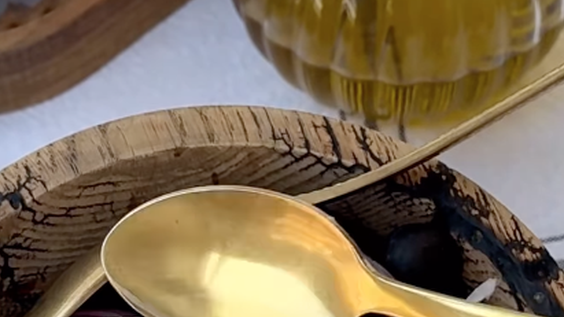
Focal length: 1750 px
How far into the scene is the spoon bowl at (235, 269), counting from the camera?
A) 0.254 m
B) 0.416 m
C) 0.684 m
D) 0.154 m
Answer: B)
